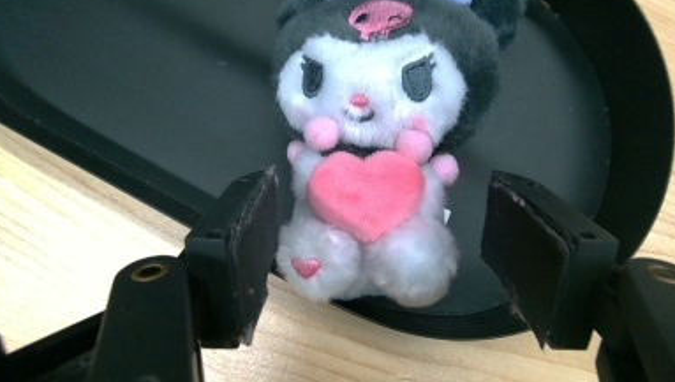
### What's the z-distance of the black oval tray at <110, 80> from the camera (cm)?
15

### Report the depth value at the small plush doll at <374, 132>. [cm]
11

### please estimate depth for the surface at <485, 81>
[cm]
11

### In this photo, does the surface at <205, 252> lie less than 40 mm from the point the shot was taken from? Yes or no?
No.

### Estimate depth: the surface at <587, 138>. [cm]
15

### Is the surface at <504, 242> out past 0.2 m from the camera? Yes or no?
No.

